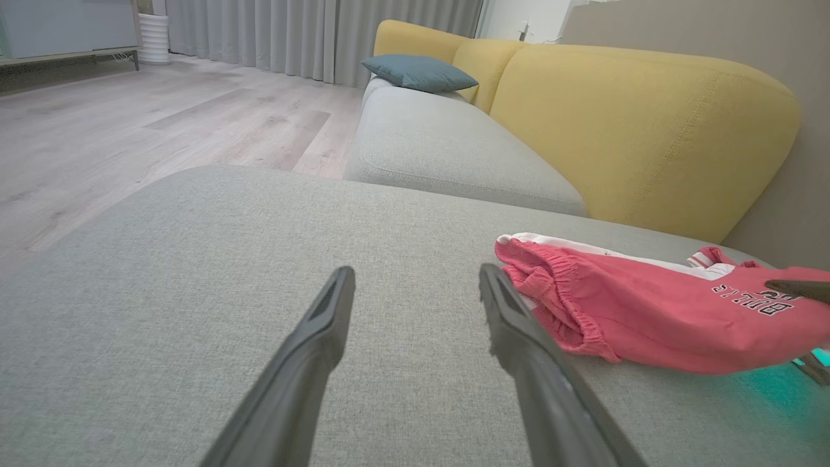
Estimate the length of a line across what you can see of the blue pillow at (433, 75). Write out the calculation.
Actual span ≈ 65.7 cm
Edge pixels: (362, 61), (478, 84)
Span in pixels = √((478 − 362)² + (84 − 61)²) = 118 px
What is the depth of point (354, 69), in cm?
338.7
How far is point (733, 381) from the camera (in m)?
0.260
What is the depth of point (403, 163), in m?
0.655
